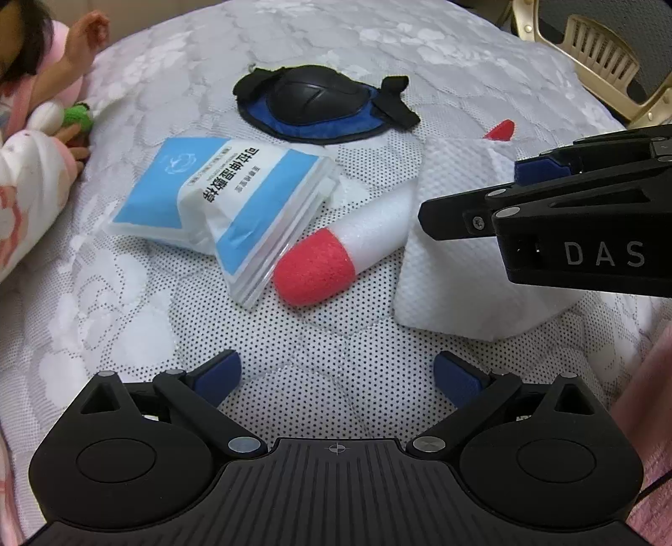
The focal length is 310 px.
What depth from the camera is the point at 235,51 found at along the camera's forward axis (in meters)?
0.29

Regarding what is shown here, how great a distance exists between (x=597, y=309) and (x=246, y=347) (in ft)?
0.74

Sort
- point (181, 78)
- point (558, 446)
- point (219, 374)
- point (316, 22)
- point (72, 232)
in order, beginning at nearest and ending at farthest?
1. point (558, 446)
2. point (219, 374)
3. point (72, 232)
4. point (181, 78)
5. point (316, 22)

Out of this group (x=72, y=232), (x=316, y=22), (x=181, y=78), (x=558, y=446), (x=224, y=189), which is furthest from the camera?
(x=316, y=22)

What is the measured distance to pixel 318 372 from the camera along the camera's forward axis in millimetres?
153

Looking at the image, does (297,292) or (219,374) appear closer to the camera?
(219,374)

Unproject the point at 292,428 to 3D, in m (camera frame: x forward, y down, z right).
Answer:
(0.138, 0.072, -0.021)

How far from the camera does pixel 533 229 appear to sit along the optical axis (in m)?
0.07

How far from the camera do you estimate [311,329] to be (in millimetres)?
161

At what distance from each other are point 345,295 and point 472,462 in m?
0.12

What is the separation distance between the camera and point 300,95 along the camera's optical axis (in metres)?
0.21

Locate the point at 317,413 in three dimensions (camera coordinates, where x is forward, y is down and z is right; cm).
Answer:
(14.3, 6.5, -0.9)

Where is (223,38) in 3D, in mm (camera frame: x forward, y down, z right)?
(317, -329, -155)

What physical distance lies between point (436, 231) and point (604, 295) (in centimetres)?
15.7

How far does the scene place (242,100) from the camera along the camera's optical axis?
0.719 ft

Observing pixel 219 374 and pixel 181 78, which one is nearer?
pixel 219 374

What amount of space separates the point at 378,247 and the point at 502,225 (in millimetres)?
78

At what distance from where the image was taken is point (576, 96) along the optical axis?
0.28 meters

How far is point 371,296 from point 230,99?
225mm

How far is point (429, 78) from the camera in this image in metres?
0.26

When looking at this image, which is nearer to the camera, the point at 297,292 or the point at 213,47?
the point at 297,292

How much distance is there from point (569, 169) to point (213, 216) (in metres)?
0.17

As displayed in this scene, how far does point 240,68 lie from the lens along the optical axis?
27.3 centimetres
